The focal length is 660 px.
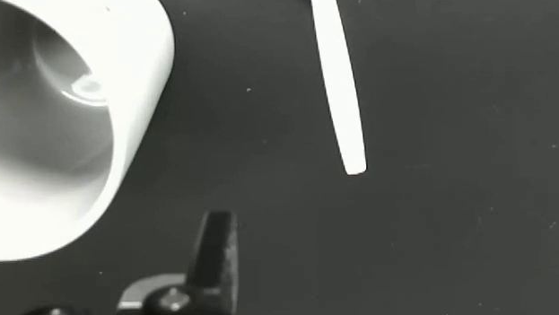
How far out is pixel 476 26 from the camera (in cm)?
30.4

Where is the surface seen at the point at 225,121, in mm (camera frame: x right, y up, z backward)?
(-26, 18, -323)

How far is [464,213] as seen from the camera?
0.340 meters

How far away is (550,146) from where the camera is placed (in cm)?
32.6

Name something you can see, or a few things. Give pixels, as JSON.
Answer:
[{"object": "mug", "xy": [125, 28]}]

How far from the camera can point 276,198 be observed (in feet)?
1.110

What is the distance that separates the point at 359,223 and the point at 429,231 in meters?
0.037

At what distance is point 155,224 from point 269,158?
0.071 metres

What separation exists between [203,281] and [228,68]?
19.9 centimetres

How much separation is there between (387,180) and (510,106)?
70 millimetres

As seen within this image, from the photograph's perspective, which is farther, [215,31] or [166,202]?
[166,202]

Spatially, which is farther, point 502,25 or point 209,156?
point 209,156

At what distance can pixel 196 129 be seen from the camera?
1.066 ft

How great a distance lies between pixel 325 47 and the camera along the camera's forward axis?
308mm

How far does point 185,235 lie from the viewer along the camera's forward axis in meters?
0.347

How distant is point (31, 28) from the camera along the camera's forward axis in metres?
0.299

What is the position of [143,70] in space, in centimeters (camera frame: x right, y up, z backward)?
(-4.7, 3.0, -22.8)
